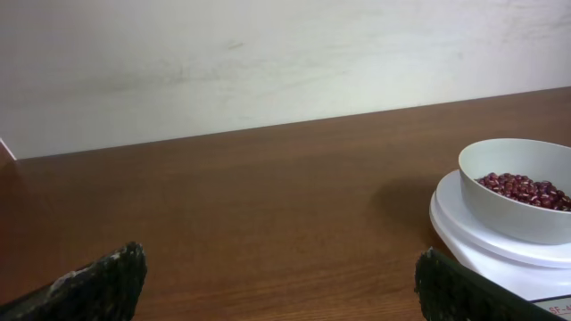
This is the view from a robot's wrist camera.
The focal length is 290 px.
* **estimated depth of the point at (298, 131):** 22.9 inches
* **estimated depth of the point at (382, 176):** 16.4 inches
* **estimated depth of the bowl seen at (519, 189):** 11.2 inches
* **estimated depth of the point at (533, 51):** 22.9 inches
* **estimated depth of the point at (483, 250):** 10.2 inches
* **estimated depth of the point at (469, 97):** 24.6 inches
